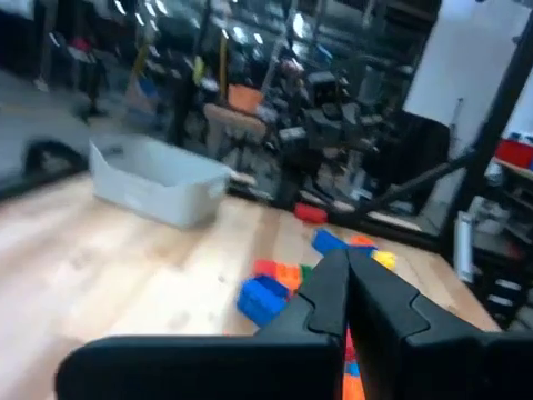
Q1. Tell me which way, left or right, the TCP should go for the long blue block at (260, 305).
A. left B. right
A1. A

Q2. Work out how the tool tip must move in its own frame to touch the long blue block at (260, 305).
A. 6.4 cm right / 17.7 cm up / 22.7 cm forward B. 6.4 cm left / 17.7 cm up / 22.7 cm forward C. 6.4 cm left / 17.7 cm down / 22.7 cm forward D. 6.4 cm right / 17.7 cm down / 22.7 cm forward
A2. C

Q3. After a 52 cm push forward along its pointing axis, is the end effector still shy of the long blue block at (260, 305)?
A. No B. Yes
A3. A

